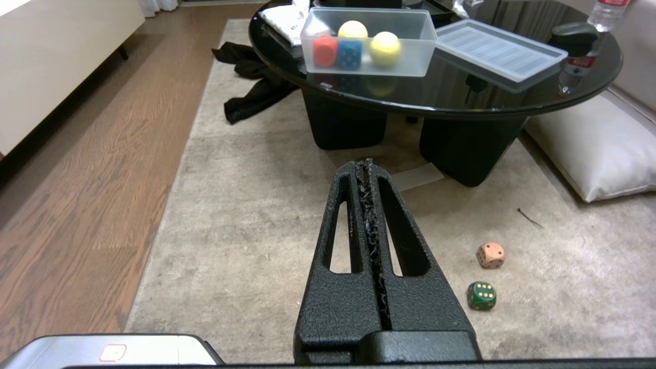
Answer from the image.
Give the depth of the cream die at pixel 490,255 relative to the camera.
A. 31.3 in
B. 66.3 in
A. 31.3 in
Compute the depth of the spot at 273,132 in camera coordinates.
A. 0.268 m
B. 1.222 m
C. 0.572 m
B. 1.222 m
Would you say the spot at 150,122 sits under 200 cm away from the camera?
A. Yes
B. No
A. Yes
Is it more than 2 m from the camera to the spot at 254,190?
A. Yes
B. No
B. No
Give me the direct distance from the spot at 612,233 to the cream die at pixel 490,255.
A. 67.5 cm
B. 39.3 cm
B. 39.3 cm
